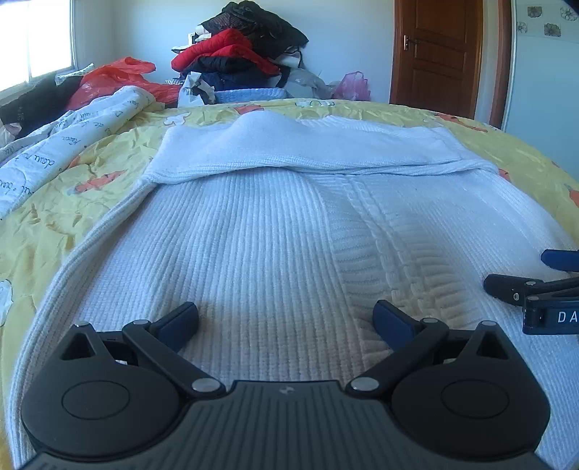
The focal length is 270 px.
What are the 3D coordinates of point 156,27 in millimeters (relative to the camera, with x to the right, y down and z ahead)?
(-1185, -1955, 1693)

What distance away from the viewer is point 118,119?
0.44 meters

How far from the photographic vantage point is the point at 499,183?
25.6cm

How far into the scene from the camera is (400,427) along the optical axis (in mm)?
43

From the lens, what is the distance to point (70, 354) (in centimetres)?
6.3

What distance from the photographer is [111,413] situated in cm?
4.2

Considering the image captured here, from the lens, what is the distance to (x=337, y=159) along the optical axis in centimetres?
27.2

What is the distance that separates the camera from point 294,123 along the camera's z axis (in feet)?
1.12

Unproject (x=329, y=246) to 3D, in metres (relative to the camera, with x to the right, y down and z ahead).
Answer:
(0.029, 0.004, 0.182)

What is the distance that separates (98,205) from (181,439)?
0.28 m

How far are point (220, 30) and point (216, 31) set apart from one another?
3.4 centimetres

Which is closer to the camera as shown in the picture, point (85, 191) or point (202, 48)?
point (85, 191)

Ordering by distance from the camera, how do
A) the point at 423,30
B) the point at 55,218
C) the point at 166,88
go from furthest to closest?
the point at 423,30, the point at 166,88, the point at 55,218

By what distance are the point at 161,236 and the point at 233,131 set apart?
0.581 ft

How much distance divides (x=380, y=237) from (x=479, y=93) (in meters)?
2.67

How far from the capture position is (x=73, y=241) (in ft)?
0.64

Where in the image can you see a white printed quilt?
(54, 159)

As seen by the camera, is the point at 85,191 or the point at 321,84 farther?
the point at 321,84

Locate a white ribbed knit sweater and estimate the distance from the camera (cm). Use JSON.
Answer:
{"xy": [275, 231], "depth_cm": 19.6}
